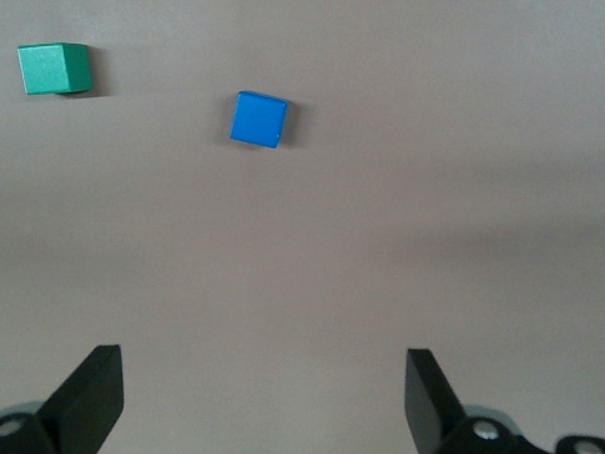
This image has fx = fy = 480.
> What's the spacing between the jaw tips and the green cube at pixel [54, 69]? Report lengths in centimeters. Don't use digits.
forty-five centimetres
> Give the two-axis move, ignoring depth, that centers the gripper on the blue cube at pixel [260, 119]. Report lengths in centimeters. Don't use digits.
left: three centimetres and up: nine centimetres
> How far is it, along the gripper's heading, from the fingertips to the blue cube at pixel [260, 119]? Report lengths in centimeters. Don't use digits.
thirty-four centimetres
